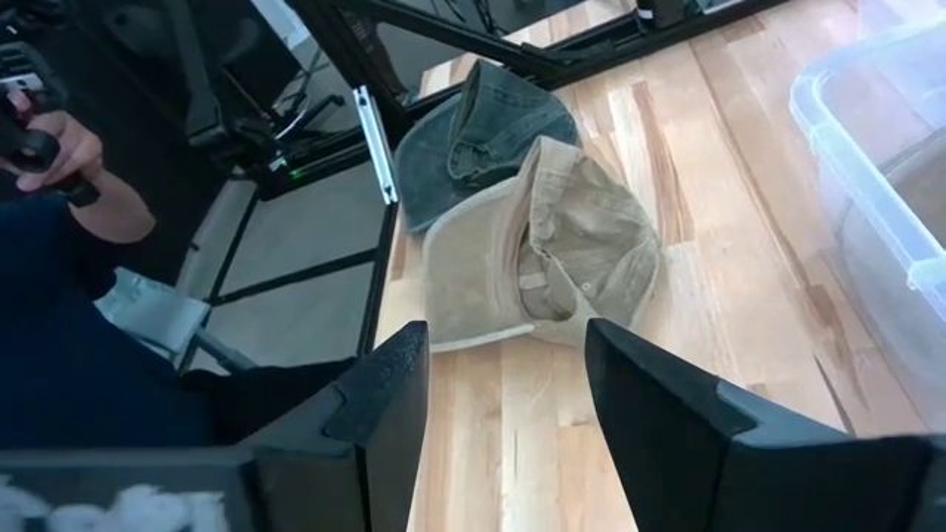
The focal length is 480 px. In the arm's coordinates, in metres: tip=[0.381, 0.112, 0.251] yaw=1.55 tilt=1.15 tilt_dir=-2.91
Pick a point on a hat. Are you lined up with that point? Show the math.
Hat: at (543, 250)
Spot straight below the gripper: below the image
Offset right in the image ≈ -0.059 m
Offset up in the image ≈ 0.233 m
Image right, in the arm's axes = (cos(yaw), sin(yaw)) = (cos(1.55), sin(1.55)) = (0.021, 1.000)
Image up, in the arm's axes = (-sin(yaw), cos(yaw)) = (-1.000, 0.021)
Move = offset right × image right + offset up × image up = -0.059 × (0.021, 1.000) + 0.233 × (-1.000, 0.021) = (-0.234, -0.054) m
New position = tip + move = (0.381, 0.112) + (-0.234, -0.054) = (0.147, 0.058) m
Distance to move = √((-0.234)² + (-0.054)²) = 0.240 m
Lined up (within 0.02 m)? 0.240 ≥ 0.02, so no
